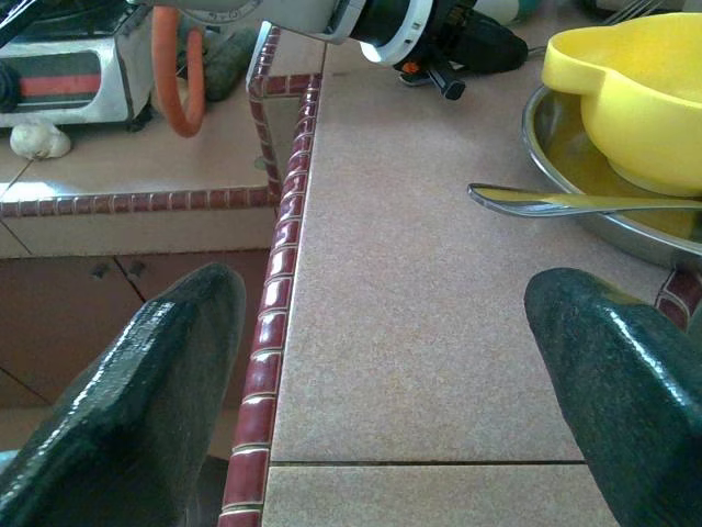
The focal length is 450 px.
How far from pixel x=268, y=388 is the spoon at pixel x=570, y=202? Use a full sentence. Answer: The segment joining the spoon at pixel x=570, y=202 and pixel x=268, y=388 has a length of 14.0 cm.
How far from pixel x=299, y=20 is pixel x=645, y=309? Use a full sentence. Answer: The segment joining pixel x=645, y=309 and pixel x=299, y=20 has a length of 25.9 cm.
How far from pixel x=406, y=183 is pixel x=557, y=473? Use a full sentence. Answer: The segment joining pixel x=557, y=473 and pixel x=406, y=183 has a length of 15.8 cm.
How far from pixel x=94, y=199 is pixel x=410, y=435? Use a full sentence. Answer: The segment joining pixel x=410, y=435 and pixel x=94, y=199 has a length of 42.6 cm.
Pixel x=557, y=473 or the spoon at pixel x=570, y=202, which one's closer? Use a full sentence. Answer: Of the spoon at pixel x=570, y=202 and pixel x=557, y=473, the lower depth value goes to pixel x=557, y=473.
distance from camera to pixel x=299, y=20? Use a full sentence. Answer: Along the camera's viewing axis, pixel x=299, y=20 is 26.6 cm out.
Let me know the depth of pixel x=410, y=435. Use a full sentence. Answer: From the viewpoint of this photo, pixel x=410, y=435 is 15.6 cm away.
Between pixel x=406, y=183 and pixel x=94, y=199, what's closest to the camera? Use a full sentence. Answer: Of pixel x=406, y=183 and pixel x=94, y=199, the camera is closer to pixel x=406, y=183.
